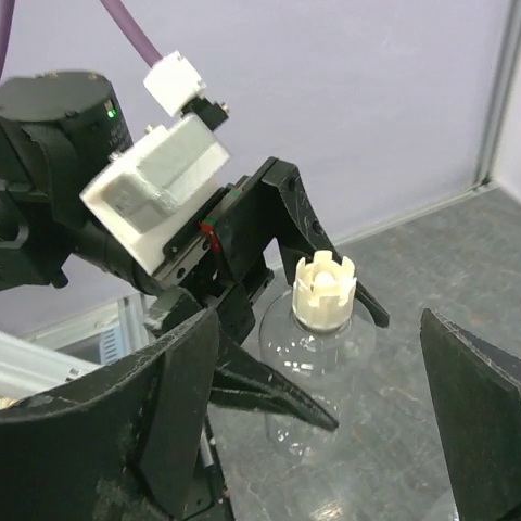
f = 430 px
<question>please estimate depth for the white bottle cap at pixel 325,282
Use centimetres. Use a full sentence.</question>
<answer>Measured from the camera, the white bottle cap at pixel 325,282 is 20.8 centimetres away.</answer>
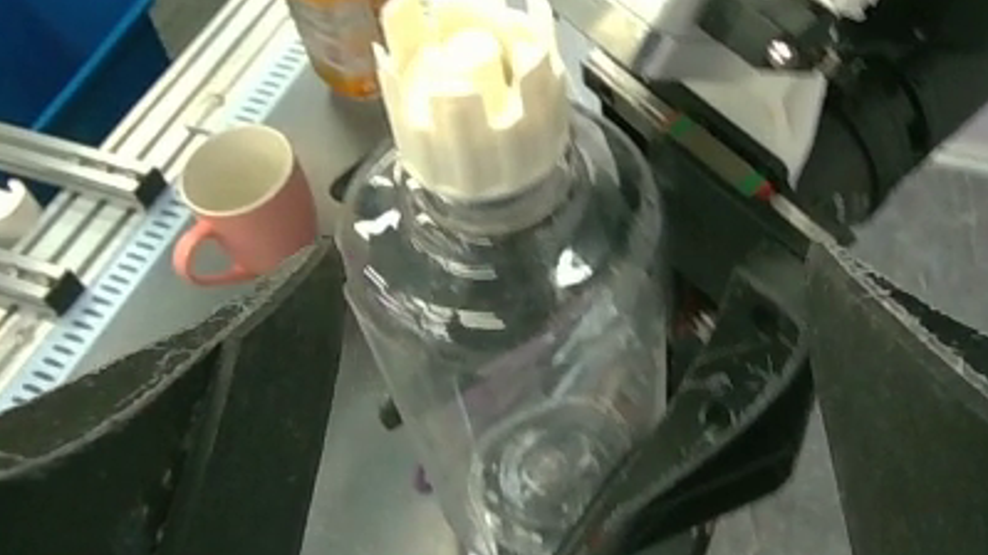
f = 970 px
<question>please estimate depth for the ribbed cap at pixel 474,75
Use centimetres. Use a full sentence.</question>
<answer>Measured from the camera, the ribbed cap at pixel 474,75 is 15.5 centimetres away.</answer>
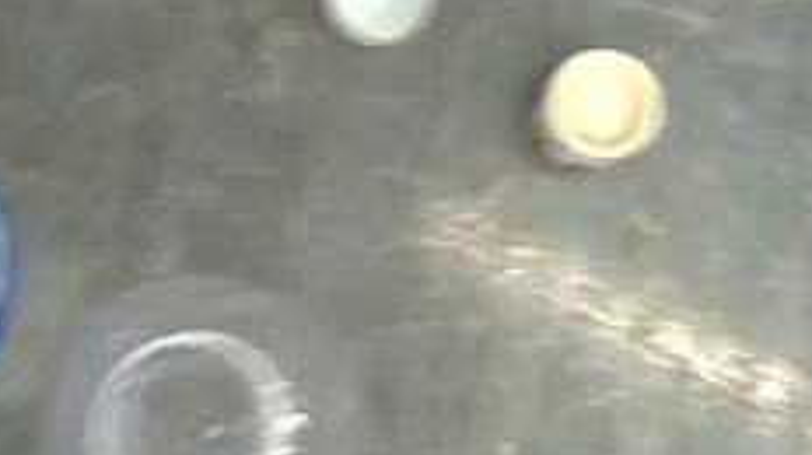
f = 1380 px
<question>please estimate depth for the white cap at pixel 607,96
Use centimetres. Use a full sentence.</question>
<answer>Measured from the camera, the white cap at pixel 607,96 is 41.2 centimetres away.</answer>
